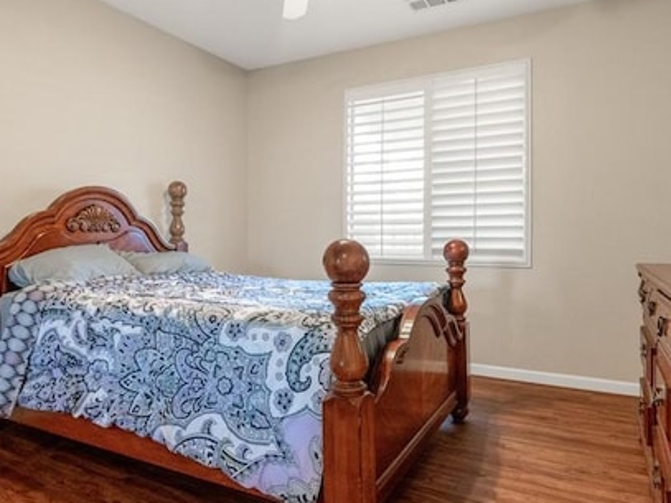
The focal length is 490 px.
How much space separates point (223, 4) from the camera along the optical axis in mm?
3391

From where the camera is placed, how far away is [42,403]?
2303 millimetres

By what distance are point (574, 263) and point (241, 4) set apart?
9.77ft

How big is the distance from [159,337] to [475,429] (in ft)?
6.04

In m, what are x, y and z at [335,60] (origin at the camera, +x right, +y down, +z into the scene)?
(0.00, -1.72, 4.36)

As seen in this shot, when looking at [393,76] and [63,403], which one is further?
[393,76]

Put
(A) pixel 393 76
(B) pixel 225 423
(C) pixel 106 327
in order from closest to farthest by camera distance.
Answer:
(B) pixel 225 423 < (C) pixel 106 327 < (A) pixel 393 76

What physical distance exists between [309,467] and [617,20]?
11.4 ft

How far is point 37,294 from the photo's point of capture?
2.45 m

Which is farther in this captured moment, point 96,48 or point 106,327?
point 96,48

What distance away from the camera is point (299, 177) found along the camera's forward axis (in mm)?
4596

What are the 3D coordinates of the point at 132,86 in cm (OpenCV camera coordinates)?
(-156, -126, 366)

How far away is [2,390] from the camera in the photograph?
2.39 metres

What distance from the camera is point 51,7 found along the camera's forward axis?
308cm

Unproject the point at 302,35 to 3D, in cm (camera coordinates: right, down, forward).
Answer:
(-27, -177, 395)

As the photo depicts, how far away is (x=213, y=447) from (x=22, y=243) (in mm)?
1855

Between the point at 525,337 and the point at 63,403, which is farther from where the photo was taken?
the point at 525,337

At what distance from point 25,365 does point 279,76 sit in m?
3.34

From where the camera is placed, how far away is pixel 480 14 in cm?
359

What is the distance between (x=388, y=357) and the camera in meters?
1.89

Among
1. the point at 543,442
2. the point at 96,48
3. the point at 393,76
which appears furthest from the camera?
the point at 393,76

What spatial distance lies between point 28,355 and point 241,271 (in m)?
2.49

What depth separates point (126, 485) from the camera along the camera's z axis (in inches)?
84.8
